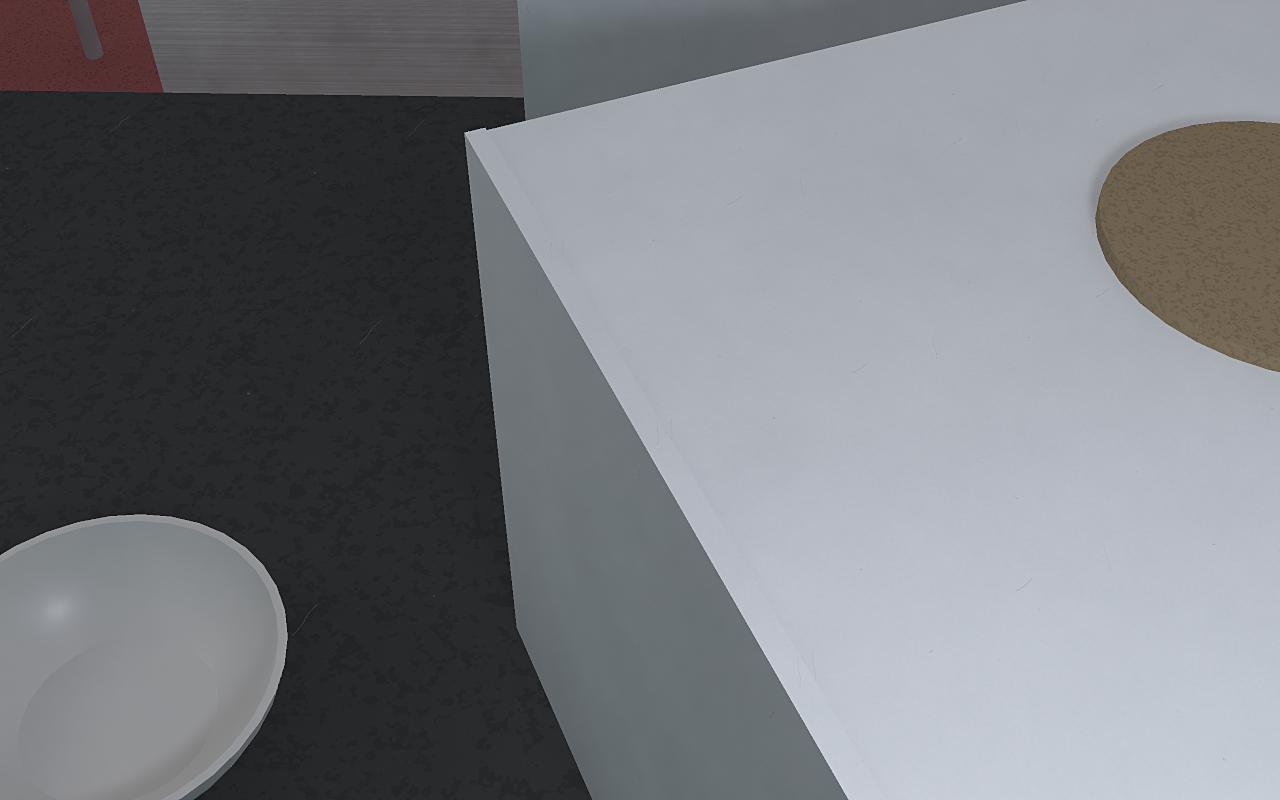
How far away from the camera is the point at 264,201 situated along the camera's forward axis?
2.262 ft

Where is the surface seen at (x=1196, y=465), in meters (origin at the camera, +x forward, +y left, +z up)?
(0.284, -0.111, -0.013)

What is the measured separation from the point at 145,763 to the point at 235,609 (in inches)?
2.30

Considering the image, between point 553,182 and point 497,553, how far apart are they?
0.224 m

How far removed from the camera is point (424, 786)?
0.472 meters

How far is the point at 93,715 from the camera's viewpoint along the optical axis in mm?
486

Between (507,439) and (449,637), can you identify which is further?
(449,637)

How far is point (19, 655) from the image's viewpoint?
1.623 ft

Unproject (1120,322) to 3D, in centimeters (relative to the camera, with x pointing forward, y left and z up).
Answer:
(31.3, -10.5, 1.7)

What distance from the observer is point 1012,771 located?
0.237 metres

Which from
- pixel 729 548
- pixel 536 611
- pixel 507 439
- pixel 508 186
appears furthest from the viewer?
pixel 536 611

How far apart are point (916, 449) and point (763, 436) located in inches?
1.21

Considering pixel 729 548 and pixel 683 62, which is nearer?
pixel 729 548

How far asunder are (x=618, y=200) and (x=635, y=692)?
12.3 cm

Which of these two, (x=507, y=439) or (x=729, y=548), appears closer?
(x=729, y=548)

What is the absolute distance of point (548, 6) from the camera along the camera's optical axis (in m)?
0.539

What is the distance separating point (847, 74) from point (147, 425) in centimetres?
34.3

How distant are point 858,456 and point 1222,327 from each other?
0.288 feet

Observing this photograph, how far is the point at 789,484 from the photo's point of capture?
281 mm

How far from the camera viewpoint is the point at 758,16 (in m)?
0.511

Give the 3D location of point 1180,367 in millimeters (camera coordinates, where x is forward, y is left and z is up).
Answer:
(304, -115, 7)

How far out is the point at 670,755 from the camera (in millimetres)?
344

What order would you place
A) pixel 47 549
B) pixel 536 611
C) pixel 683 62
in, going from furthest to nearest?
pixel 683 62
pixel 47 549
pixel 536 611
